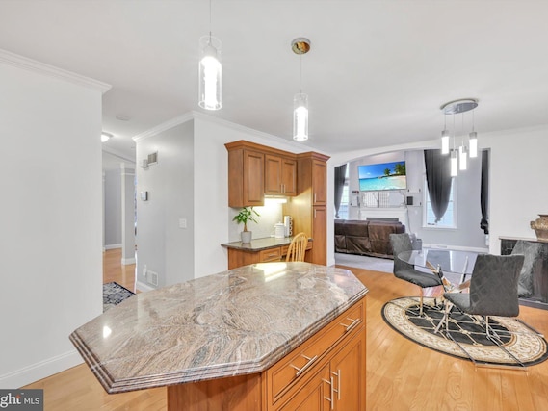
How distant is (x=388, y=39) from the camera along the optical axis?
1733 millimetres

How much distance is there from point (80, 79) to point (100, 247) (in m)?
1.61

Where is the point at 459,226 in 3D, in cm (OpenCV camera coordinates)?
(560, 64, 714)

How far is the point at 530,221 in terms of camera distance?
359cm

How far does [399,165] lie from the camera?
8178mm

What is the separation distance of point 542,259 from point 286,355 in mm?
4279

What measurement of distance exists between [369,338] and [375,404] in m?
0.90

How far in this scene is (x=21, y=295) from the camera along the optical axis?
2117 millimetres

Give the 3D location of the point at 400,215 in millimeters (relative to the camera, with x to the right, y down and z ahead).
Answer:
(4252, 325, 8061)

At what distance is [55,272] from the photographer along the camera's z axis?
89.8 inches

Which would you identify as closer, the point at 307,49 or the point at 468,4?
the point at 468,4

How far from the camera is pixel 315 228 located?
429cm

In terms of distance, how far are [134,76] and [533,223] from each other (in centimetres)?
538

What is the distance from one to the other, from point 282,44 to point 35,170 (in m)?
2.31

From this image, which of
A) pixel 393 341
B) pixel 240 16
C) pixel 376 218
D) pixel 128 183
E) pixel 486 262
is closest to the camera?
pixel 240 16

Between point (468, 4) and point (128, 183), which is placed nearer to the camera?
point (468, 4)

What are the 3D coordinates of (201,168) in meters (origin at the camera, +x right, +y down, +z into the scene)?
(-0.94, -0.48, 3.28)

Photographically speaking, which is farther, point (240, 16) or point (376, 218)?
point (376, 218)

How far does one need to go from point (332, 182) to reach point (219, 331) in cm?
509

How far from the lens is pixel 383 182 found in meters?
8.50

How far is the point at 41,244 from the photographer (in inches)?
87.3

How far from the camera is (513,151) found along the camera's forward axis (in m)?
3.72

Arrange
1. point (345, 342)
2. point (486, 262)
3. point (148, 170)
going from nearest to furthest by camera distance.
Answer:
point (345, 342) → point (486, 262) → point (148, 170)
